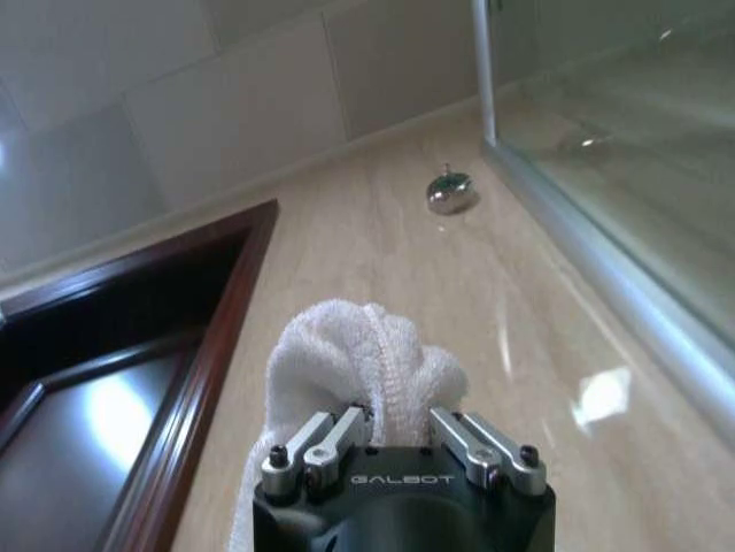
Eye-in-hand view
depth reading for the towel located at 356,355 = 21.4 cm.
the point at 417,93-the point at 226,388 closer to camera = The point at 226,388.
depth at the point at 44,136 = 111.5 cm.
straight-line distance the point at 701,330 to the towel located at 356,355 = 34.9 cm.
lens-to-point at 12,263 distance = 125.9 cm.
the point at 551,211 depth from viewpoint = 56.5 cm.
